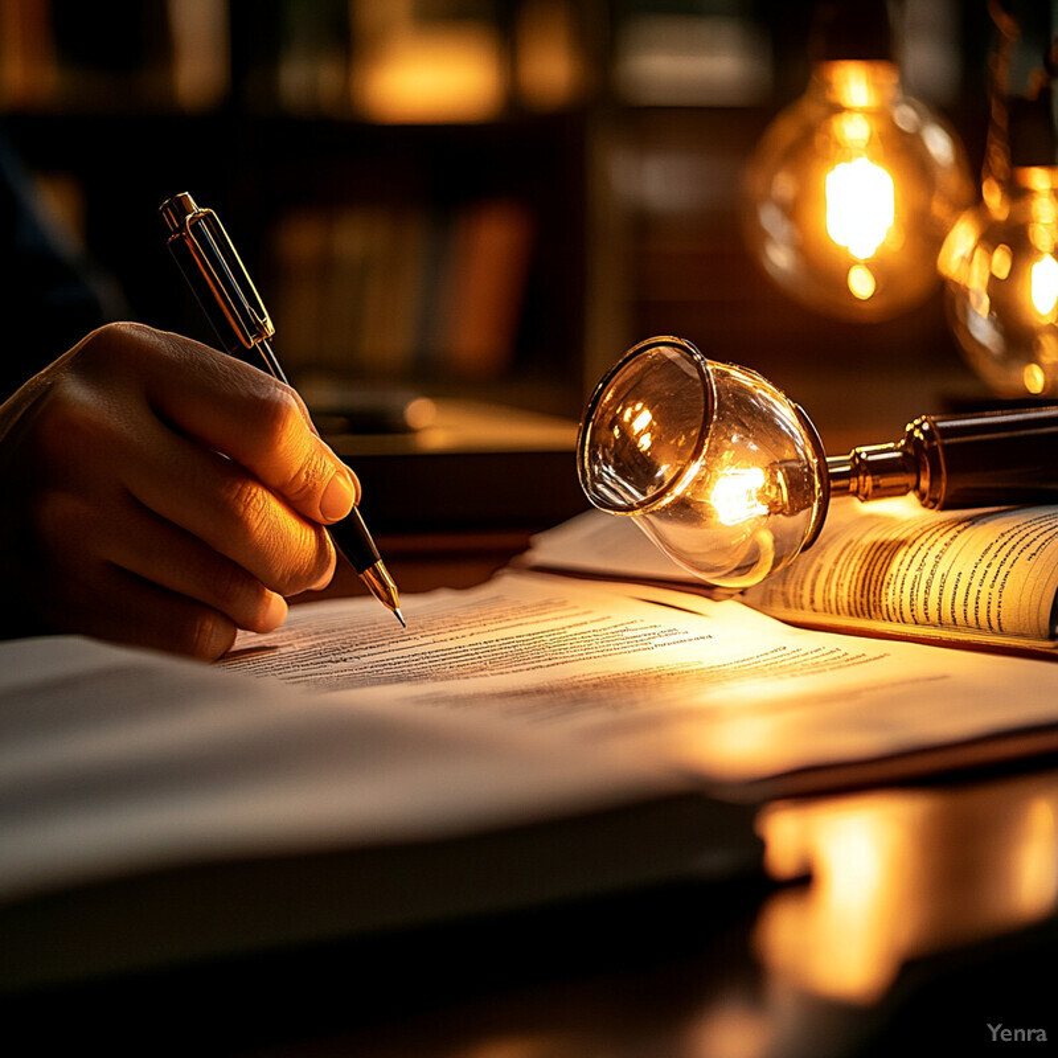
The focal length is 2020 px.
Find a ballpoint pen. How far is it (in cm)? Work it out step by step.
Position in the image: (255, 335)
Edges: (176, 196), (402, 624)
Apparent size = √((402 - 176)² + (624 - 196)²) = 484 px
True size ≈ 13.5 cm
Distance from the camera = focal length × true size / apparent size = 2020 × 13.5 / 484 = 56.3 cm
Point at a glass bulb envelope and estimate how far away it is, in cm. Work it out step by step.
Position in the image: (702, 462)
Edges: (602, 380), (808, 544)
Apparent size = √((808 - 602)² + (544 - 380)²) = 263 px
True size ≈ 7.1 cm
Distance from the camera = focal length × true size / apparent size = 2020 × 7.1 / 263 = 54.5 cm
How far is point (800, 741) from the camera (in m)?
0.441
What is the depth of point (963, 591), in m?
0.540
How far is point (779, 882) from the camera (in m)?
0.397
